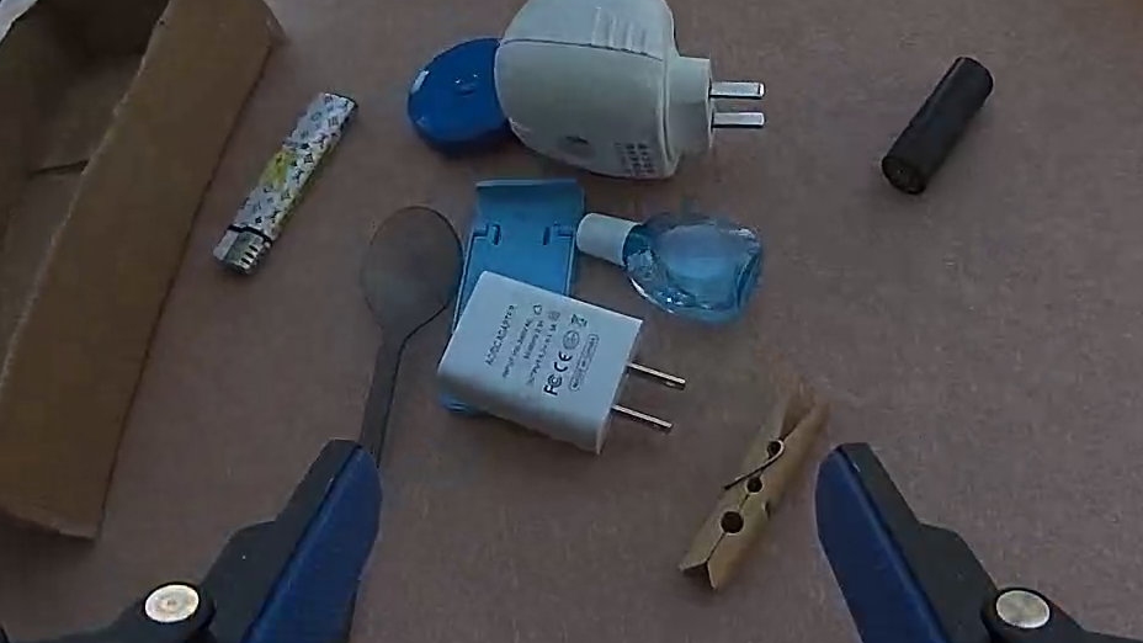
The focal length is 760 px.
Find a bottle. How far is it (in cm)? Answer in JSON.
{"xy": [697, 267], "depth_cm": 21.2}
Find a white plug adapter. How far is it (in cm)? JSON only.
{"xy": [532, 356], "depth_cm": 19.4}
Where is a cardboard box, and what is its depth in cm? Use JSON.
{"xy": [26, 179], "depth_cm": 33.4}
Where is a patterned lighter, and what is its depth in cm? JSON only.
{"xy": [259, 223], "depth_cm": 26.6}
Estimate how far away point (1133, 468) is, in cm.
16.6
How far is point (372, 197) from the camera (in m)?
0.27
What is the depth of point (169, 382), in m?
0.25
